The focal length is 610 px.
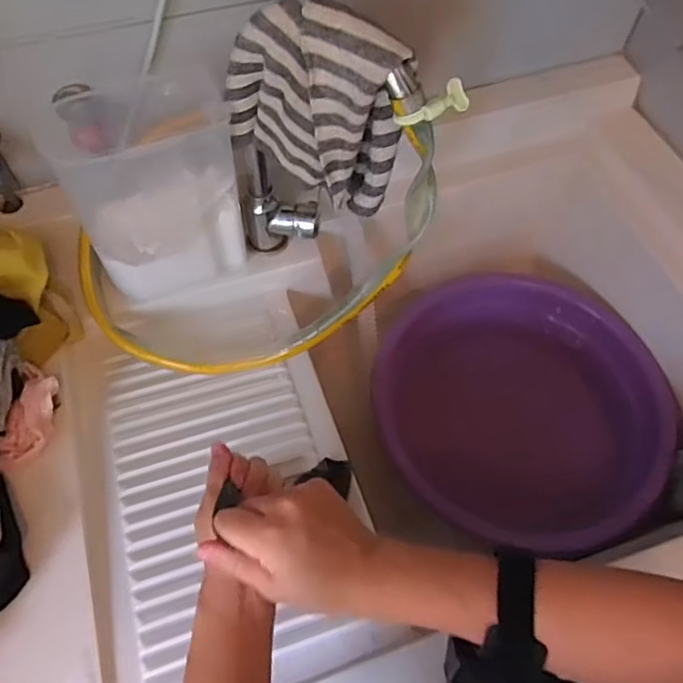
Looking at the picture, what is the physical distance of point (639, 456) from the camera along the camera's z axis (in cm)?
71.0

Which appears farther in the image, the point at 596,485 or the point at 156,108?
the point at 596,485

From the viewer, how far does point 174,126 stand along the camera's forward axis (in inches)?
25.03

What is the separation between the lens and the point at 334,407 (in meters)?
0.846

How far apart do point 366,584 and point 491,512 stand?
1.122ft

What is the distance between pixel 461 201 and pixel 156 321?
0.474 meters

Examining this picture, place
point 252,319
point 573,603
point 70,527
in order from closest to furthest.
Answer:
point 573,603 → point 70,527 → point 252,319

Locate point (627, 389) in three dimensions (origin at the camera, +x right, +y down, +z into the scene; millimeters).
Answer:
(346, 57, 743)

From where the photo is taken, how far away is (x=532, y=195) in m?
0.833

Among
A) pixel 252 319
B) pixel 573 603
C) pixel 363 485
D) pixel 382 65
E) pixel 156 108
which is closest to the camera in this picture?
pixel 573 603

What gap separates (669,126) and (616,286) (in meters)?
0.210

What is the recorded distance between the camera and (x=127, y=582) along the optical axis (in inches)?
21.06

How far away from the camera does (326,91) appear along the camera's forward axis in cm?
46.4

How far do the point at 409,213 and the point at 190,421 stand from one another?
306mm

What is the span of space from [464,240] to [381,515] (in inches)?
16.40

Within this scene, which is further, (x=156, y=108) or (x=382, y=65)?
(x=156, y=108)

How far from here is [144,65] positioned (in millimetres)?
595

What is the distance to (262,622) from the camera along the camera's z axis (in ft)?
1.333

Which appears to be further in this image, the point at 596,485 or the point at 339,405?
the point at 339,405

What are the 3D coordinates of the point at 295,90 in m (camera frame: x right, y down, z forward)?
(-0.036, -0.200, 0.473)

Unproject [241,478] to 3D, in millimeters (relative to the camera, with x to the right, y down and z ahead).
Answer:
(-76, 103, 463)

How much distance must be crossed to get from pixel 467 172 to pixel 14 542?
70.5cm

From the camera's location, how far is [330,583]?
39.0cm
